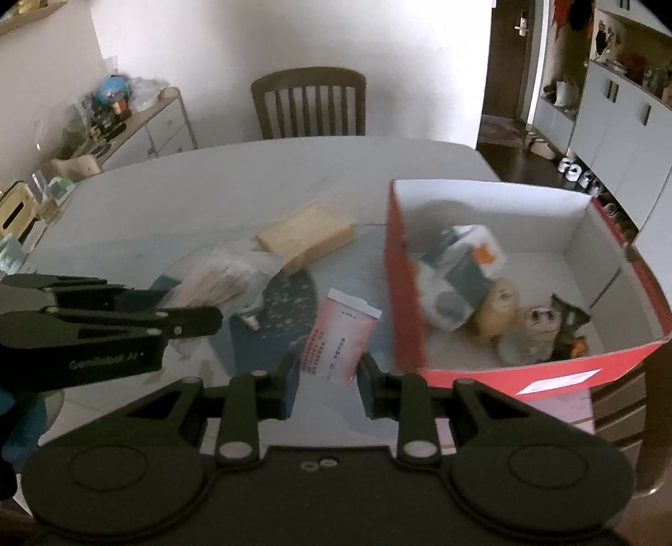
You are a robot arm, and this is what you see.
Find a pink packet. Give the pixel, then the depth in millimetres. Write absent for anything that's not in the picture.
(x=340, y=336), 130 millimetres
What is the distance between the camera and the cluttered sideboard at (x=104, y=126)? Tell me briefly. Write absent for anything that's not in the picture.
756 millimetres.
Point to a wooden chair. Write absent for anything that's not in the picture.
(x=308, y=106)
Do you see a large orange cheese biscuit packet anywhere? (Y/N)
N
